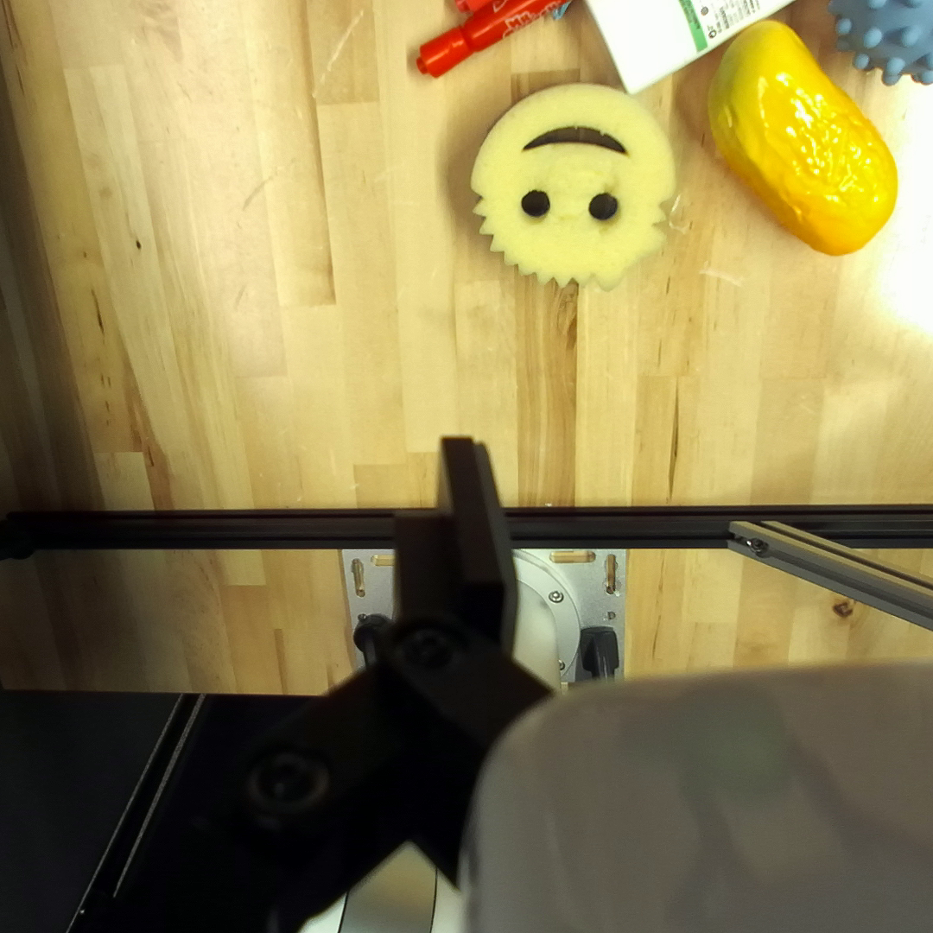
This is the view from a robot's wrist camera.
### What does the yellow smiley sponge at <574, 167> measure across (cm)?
Approximately 9.6 centimetres.

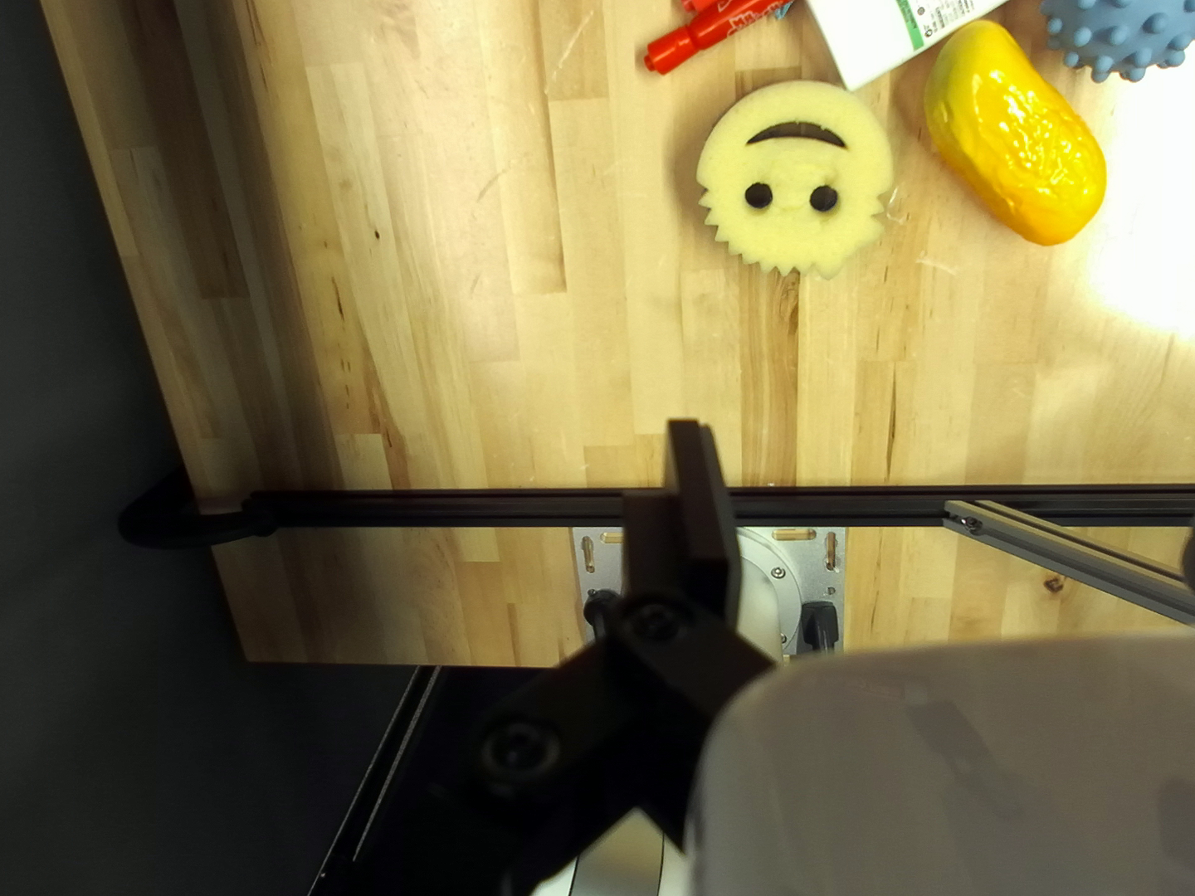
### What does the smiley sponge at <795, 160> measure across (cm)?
Approximately 9.6 centimetres.

